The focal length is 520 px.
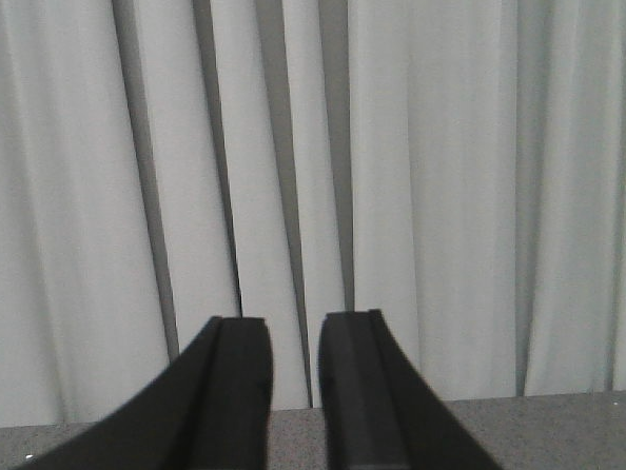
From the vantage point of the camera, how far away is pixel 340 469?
0.232 ft

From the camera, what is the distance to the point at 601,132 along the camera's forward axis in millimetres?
688

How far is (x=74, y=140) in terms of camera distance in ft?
2.142

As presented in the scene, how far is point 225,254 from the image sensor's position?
67.3cm

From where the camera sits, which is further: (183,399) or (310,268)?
(310,268)

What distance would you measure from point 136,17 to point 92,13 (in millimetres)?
50

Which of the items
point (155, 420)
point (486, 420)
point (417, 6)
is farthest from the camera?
point (486, 420)

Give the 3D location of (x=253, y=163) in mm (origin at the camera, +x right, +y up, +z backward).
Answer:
(-74, 89, -642)

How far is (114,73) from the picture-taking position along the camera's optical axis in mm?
626

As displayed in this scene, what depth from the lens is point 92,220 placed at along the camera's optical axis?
0.667 meters

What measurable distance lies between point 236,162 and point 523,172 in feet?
1.223

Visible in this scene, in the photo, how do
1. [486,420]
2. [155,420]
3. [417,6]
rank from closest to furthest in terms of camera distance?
[155,420]
[417,6]
[486,420]

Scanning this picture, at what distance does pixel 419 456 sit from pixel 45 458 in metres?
0.046

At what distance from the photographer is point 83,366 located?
2.362 feet

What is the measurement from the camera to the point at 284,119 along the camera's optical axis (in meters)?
0.647

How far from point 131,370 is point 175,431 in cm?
69.7

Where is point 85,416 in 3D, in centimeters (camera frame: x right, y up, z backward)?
(-31.8, -25.4, -73.3)

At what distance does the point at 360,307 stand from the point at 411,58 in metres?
0.325

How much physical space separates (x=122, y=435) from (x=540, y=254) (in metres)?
0.709

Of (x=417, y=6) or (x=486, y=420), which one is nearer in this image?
(x=417, y=6)

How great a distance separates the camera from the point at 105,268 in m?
0.673

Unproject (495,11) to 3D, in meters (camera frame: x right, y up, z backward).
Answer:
(0.211, 0.259, -0.603)
